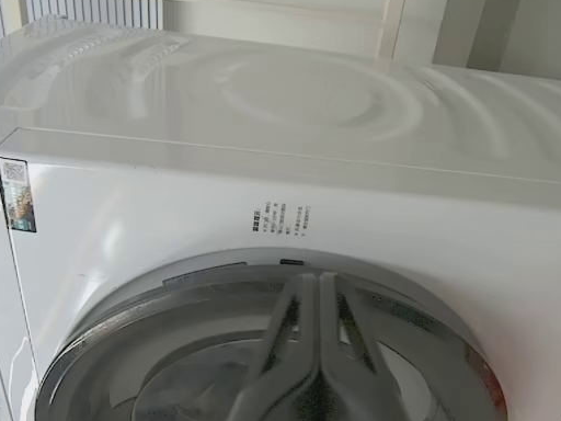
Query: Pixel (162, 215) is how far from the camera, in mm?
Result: 437
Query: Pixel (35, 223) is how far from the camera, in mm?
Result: 448
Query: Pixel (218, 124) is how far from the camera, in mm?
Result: 506
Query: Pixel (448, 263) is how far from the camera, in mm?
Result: 455
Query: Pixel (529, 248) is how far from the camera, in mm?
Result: 445
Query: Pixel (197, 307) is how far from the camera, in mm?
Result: 442
